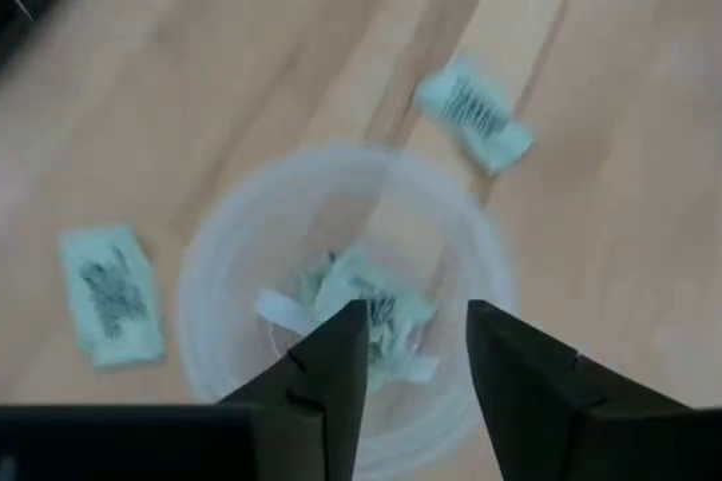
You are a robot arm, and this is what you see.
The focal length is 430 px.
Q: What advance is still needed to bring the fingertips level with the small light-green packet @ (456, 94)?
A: 0.134 metres
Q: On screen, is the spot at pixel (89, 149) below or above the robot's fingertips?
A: above
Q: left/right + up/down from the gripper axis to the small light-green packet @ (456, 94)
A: 0.030 metres to the right, 0.050 metres up
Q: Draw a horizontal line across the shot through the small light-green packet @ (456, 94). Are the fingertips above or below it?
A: below
